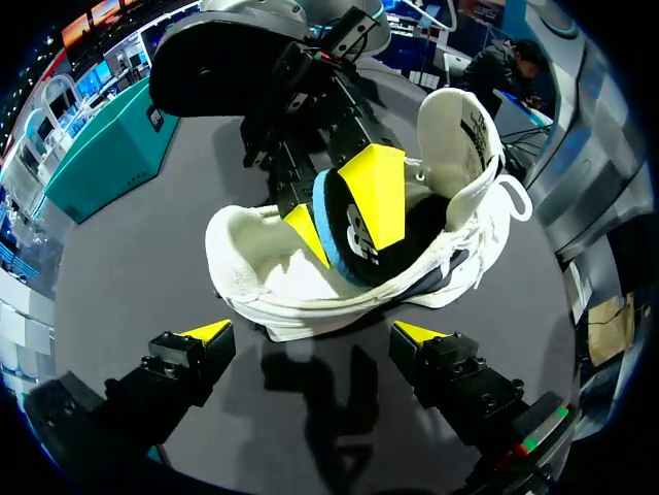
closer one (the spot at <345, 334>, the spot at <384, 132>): The spot at <384, 132>
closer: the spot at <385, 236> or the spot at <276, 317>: The spot at <385, 236>
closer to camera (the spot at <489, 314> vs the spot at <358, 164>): The spot at <358, 164>
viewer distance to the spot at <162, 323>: 18.3 centimeters
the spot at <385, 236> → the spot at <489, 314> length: 19.7 centimeters
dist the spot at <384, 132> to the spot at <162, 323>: 26.4 centimeters
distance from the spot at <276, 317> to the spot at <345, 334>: 8.9 centimeters
